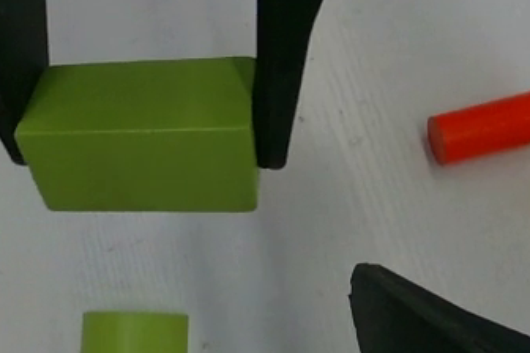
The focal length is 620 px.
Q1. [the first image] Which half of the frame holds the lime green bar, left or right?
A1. left

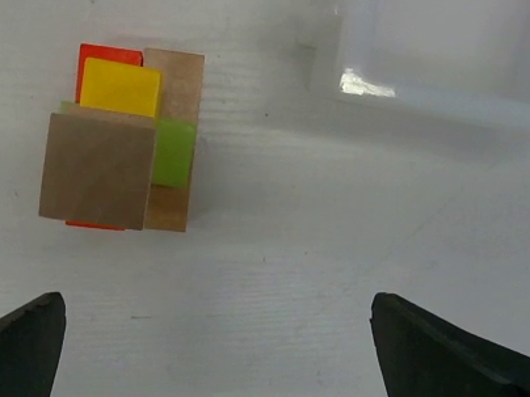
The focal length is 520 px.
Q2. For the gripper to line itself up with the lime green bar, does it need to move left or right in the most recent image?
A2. left

